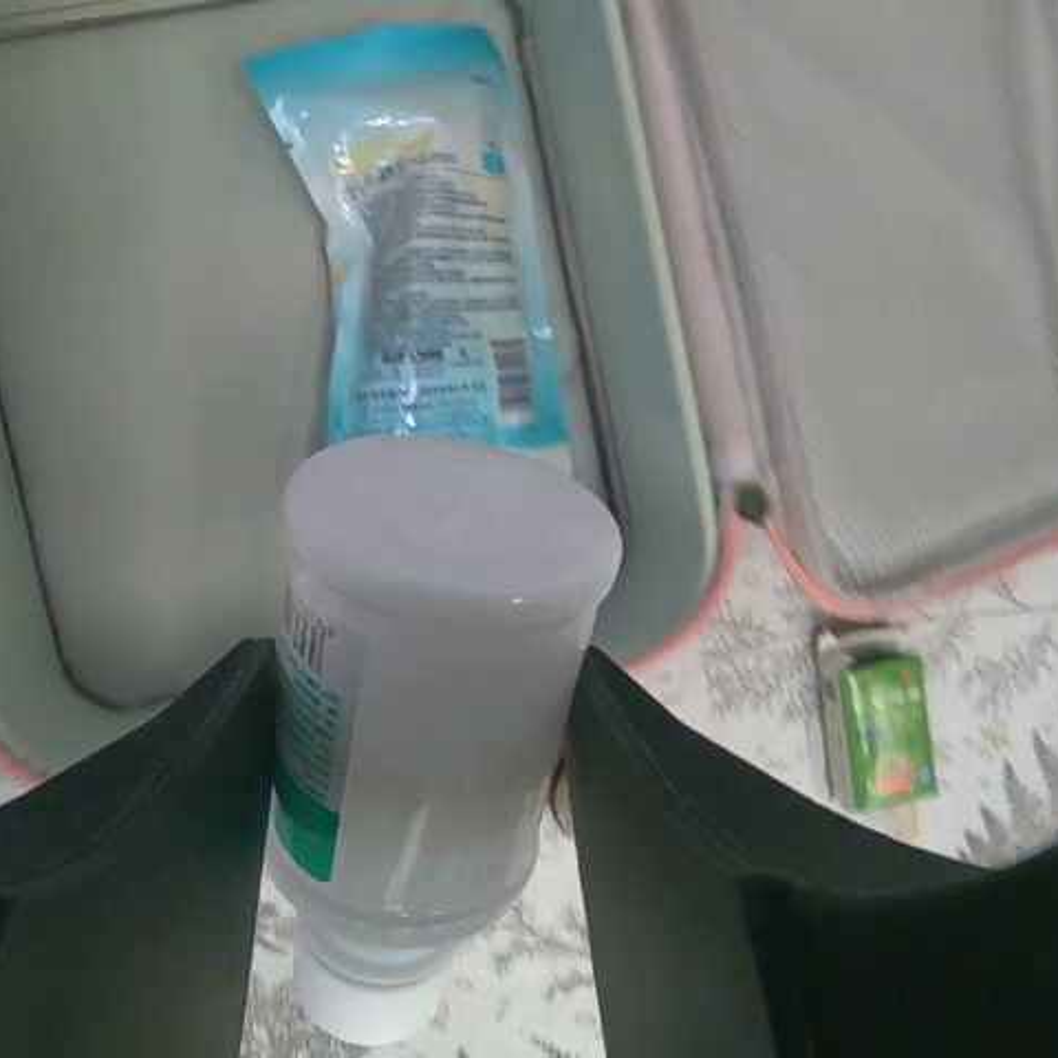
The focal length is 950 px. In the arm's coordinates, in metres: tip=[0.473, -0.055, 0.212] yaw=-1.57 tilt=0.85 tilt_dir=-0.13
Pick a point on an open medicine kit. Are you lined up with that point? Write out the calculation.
Open medicine kit: pixel (95, 375)
Going straight down, the gripper lands at: (425, 658)
Offset right in the image ≈ -0.088 m
Offset up in the image ≈ 0.069 m
Image right, in the arm's axes = (cos(yaw), sin(yaw)) = (cos(-1.57), sin(-1.57)) = (0.001, -1.000)
Image up, in the arm's axes = (-sin(yaw), cos(yaw)) = (1.000, 0.001)
Move = offset right · image right + offset up · image up = -0.088 · (0.001, -1.000) + 0.069 · (1.000, 0.001) = (0.069, 0.088) m
New position = tip + move = (0.473, -0.055) + (0.069, 0.088) = (0.542, 0.033) m
Length of the move = √(0.069² + 0.088²) = 0.112 m
Lined up (within 0.02 m)? 0.112 ≥ 0.02, so no
